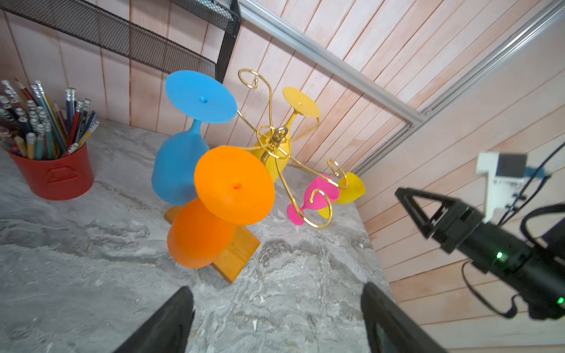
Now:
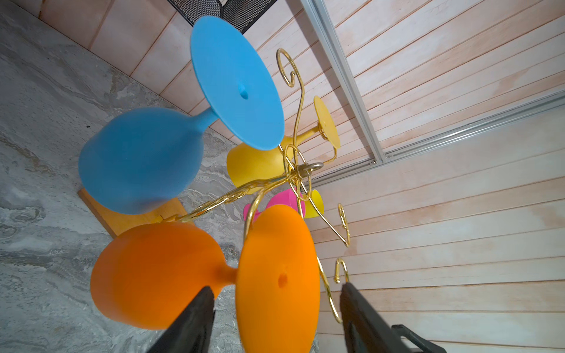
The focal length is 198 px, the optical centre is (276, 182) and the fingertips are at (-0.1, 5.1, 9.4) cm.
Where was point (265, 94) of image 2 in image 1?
[218, 95]
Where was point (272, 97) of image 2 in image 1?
[225, 97]
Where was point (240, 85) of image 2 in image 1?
[201, 97]
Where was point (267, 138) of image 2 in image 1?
[224, 115]
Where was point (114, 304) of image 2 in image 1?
[182, 252]
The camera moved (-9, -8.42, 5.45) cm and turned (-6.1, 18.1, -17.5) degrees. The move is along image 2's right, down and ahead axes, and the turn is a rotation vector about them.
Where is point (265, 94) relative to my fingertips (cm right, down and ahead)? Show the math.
Match in image 1: (218, 95)
Lens distortion: small
With the camera's turn undone = (218, 95) rotated by (6.1, -18.1, 17.5) degrees = (176, 27)
Shift in x = 176 - 265 = -89 px
Pixels from centre = 176 - 276 = -100 px
Depth = (focal length * move right - pixels from centre * move ahead) / shift = (198 * (-9) - (-100) * 5.45) / (-89) = (-1782 - (-545)) / (-89) = -1237 / (-89) = 13.9 cm
Right of the camera: about -0.8 cm
Down from the camera: about -5.7 cm
From the fingertips = (right, down, depth) - fingertips = (-0.8, -5.7, 13.9) - (-0.1, 5.1, 9.4) = (-0.7, -10.8, 4.5) cm
Between the fingers? no
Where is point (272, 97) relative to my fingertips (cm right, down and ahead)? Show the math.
Match in image 1: (225, 97)
Lens distortion: small
With the camera's turn undone = (225, 97) rotated by (6.1, -18.1, 17.5) degrees = (184, 33)
Shift in x = 184 - 272 = -88 px
Pixels from centre = 184 - 276 = -92 px
Depth = (focal length * move right - pixels from centre * move ahead) / shift = (198 * (-9) - (-92) * 5.45) / (-88) = (-1782 - (-501.4)) / (-88) = -1280.6 / (-88) = 14.6 cm
Right of the camera: about -0.3 cm
Down from the camera: about -5.8 cm
From the fingertips = (right, down, depth) - fingertips = (-0.3, -5.8, 14.6) - (-0.1, 5.1, 9.4) = (-0.2, -10.9, 5.2) cm
Between the fingers? no
